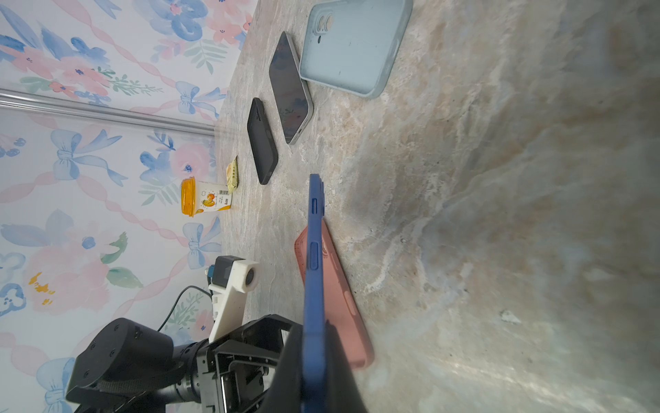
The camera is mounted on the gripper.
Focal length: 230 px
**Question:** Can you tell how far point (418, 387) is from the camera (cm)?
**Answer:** About 17.5 centimetres from the camera.

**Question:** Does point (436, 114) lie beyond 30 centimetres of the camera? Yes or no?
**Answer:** no

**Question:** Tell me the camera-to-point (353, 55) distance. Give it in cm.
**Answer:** Roughly 23.2 centimetres from the viewpoint.

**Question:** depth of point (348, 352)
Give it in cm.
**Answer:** The depth is 23.8 centimetres.

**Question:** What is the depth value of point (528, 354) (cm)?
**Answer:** Around 12.2 centimetres.

